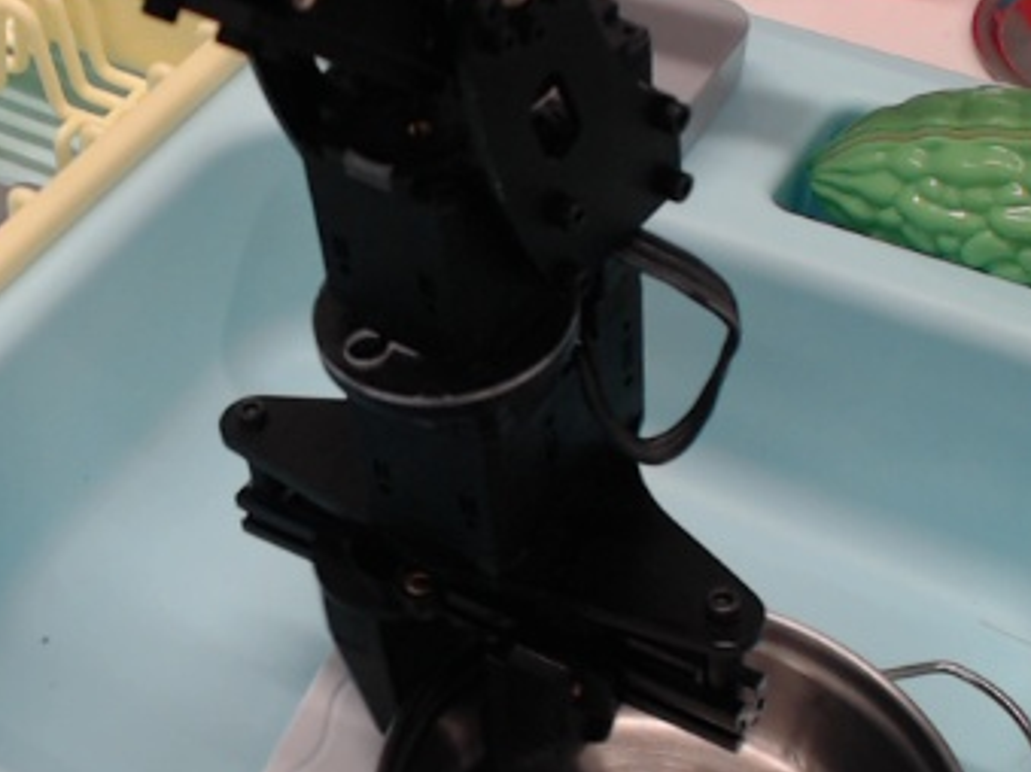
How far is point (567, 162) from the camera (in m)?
0.245
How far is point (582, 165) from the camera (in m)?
0.246
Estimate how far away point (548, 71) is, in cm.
23.1
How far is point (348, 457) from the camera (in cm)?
32.0
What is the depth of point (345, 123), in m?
0.255
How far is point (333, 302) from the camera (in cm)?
28.0
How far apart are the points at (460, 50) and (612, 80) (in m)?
0.033
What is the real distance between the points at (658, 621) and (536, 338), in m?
0.051
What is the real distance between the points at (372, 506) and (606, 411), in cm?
4.2
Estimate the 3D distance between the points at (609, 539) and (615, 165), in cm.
7.1
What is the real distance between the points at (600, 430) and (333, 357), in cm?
5.7
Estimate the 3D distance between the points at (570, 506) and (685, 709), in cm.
3.8
